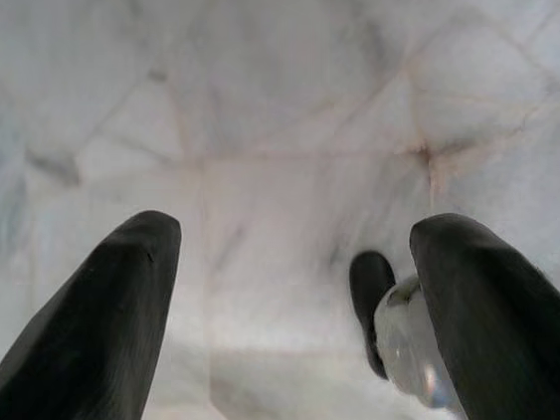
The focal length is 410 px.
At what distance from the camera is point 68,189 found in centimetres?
66.2

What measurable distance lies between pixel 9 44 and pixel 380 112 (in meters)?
0.74

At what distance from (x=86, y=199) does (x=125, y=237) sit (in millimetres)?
647

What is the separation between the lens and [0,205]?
677 mm

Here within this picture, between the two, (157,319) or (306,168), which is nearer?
(157,319)

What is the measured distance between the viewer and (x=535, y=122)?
0.61 metres

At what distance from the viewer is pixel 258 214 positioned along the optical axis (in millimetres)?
628

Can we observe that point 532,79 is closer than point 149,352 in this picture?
No

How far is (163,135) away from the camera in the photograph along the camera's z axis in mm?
642

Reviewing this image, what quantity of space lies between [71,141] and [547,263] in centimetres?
77.2

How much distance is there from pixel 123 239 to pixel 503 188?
64.4 centimetres

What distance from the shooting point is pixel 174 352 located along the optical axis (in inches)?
25.07

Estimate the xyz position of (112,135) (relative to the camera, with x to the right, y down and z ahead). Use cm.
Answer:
(-27.3, -12.1, 65.5)

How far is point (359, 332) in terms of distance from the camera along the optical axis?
0.62 m

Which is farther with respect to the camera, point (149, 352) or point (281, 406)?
point (281, 406)

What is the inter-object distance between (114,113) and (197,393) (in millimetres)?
469

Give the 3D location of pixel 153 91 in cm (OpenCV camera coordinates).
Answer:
(-20.4, -19.3, 64.9)

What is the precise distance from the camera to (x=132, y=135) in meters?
0.65

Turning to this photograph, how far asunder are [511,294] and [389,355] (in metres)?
0.31

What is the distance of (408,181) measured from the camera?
0.61 metres

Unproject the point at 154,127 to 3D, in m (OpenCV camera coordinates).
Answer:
(-0.201, -0.132, 0.644)
